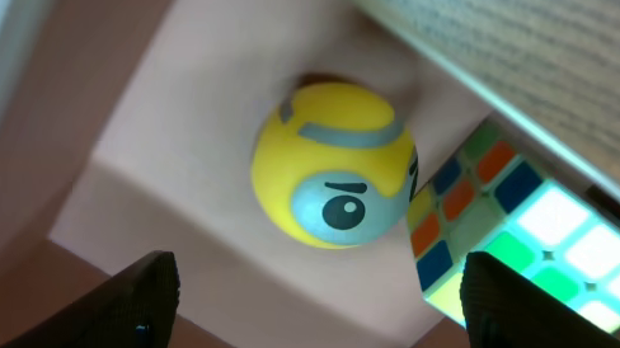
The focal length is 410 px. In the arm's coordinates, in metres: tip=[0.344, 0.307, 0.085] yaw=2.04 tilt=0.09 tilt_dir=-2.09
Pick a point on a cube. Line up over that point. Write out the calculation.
Cube: at (492, 206)
Going straight down, the gripper lands at: (318, 204)
Gap right in the image: about 0.056 m
Gap up in the image: about -0.006 m
Image right, in the arm's axes = (cos(yaw), sin(yaw)) = (cos(2.04), sin(2.04)) = (-0.452, 0.892)
Image up, in the arm's axes = (-sin(yaw), cos(yaw)) = (-0.892, -0.452)
Move = gap right * image right + gap up * image up = 0.056 * (-0.452, 0.892) + (-0.006) * (-0.892, -0.452) = (-0.020, 0.053) m
Goal = tip + move = (0.344, 0.307) + (-0.020, 0.053) = (0.324, 0.360) m
Length of the move = sqrt((-0.020)^2 + 0.053^2) = 0.057 m
Lined up to begin with (within 0.02 m)? 0.057 >= 0.02, so no
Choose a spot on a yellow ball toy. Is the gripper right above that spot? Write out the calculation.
Yellow ball toy: at (334, 164)
Going straight down, the gripper lands at: (318, 204)
Gap right in the image: about 0.005 m
Gap up in the image: about 0.011 m
Image right, in the arm's axes = (cos(yaw), sin(yaw)) = (cos(2.04), sin(2.04)) = (-0.452, 0.892)
Image up, in the arm's axes = (-sin(yaw), cos(yaw)) = (-0.892, -0.452)
Move = gap right * image right + gap up * image up = 0.005 * (-0.452, 0.892) + 0.011 * (-0.892, -0.452) = (-0.012, -0.001) m
Goal = tip + move = (0.344, 0.307) + (-0.012, -0.001) = (0.332, 0.306) m
Length of the move = sqrt((-0.012)^2 + (-0.001)^2) = 0.012 m
Lined up (within 0.02 m)? 0.012 < 0.02, so yes
